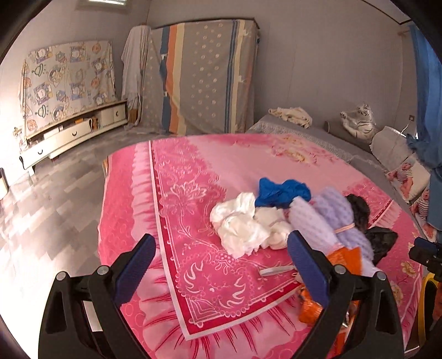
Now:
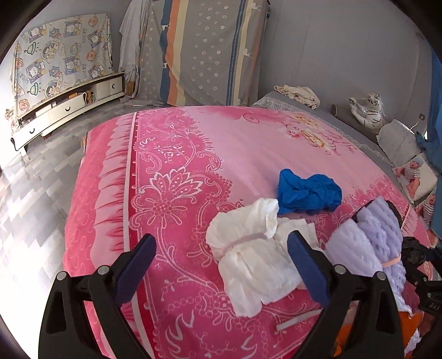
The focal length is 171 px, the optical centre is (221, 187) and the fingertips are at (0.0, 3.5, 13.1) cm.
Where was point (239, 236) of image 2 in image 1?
[229, 213]
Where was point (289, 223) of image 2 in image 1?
[263, 208]
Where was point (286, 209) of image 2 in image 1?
[264, 203]
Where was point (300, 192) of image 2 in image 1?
[271, 191]
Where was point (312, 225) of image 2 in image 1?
[280, 210]
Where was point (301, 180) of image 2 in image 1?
[276, 184]
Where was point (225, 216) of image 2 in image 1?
[221, 204]
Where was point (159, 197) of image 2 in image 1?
[178, 199]
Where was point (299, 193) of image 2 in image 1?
[270, 191]
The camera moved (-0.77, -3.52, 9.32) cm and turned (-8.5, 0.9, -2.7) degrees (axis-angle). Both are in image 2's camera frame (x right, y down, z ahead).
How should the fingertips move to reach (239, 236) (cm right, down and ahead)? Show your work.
Match in image 1: (229, 213)
Lens distortion: small
Corrected for the turn = (229, 213) rotated by (8.5, -0.9, 2.7) degrees = (226, 188)
Disparity in y = 188 − 236 = -48 px
Pixels from centre = 188 − 187 = 1 px
Depth = (focal length × move down − pixels from centre × move ahead) ÷ disparity = (171 × (-3.52) − 1 × 9.32) ÷ (-48) = (-601.92 − 9.32) ÷ (-48) = -611.24 ÷ (-48) = 12.7 cm
Right of the camera ≈ 1.4 cm
Down from the camera ≈ 3.8 cm
From the fingertips = (right, down, depth) − fingertips = (1.4, 3.8, 12.7) − (0.0, 3.5, 13.1) = (1.4, 0.3, -0.4) cm
Between the fingers? yes
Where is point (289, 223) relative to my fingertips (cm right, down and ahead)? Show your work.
Match in image 1: (263, 208)
Lens distortion: small
Corrected for the turn = (263, 208) rotated by (8.5, -0.9, 2.7) degrees = (259, 184)
Disparity in y = 184 − 223 = -39 px
Pixels from centre = 184 − 187 = -3 px
Depth = (focal length × move down − pixels from centre × move ahead) ÷ disparity = (171 × (-3.52) − (-3) × 9.32) ÷ (-39) = (-601.92 − (-27.96)) ÷ (-39) = -573.96 ÷ (-39) = 14.7 cm
Right of the camera ≈ 6.3 cm
Down from the camera ≈ 3.4 cm
From the fingertips = (right, down, depth) − fingertips = (6.3, 3.4, 14.7) − (0.0, 3.5, 13.1) = (6.3, -0.1, 1.6) cm
Between the fingers? no
